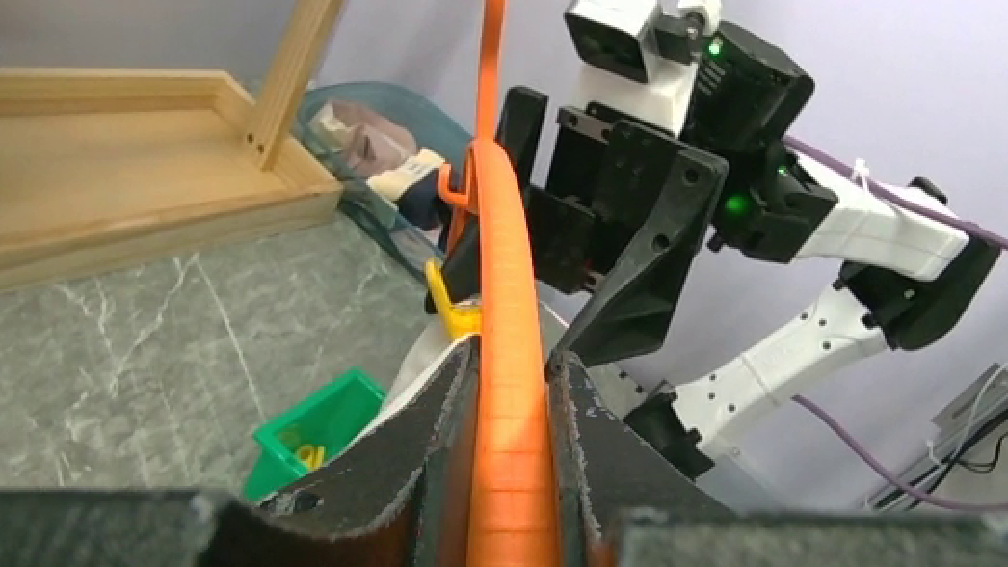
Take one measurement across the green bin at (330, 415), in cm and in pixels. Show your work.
Real size ≈ 11.8 cm
Edge pixels: (253, 470), (380, 389)
Size in the image = sqrt((380 - 253)^2 + (470 - 389)^2) = 151 px
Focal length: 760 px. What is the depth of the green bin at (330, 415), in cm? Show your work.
Depth = focal length * real size / size in the image = 760 * 11.8 / 151 = 59.4 cm
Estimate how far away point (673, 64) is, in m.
0.359
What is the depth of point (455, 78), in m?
1.081
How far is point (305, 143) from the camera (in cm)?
91.5
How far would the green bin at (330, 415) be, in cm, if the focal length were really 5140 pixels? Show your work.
Depth = focal length * real size / size in the image = 5140 * 11.8 / 151 = 401.7 cm
